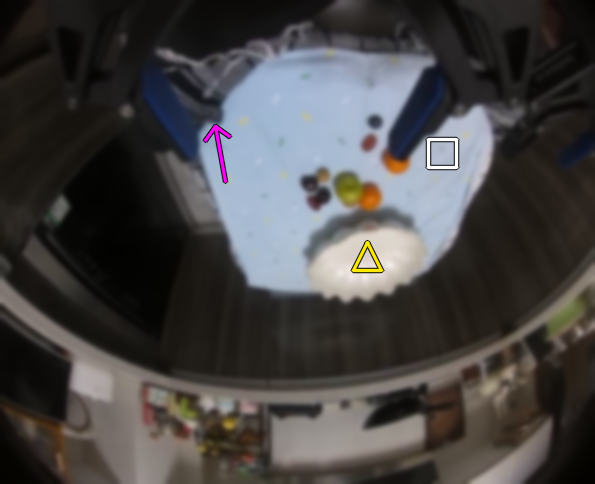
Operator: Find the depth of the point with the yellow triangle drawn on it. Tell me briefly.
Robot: 0.556 m.
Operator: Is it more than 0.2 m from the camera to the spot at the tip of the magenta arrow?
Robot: yep
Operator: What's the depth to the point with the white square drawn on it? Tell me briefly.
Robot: Its depth is about 0.338 m.
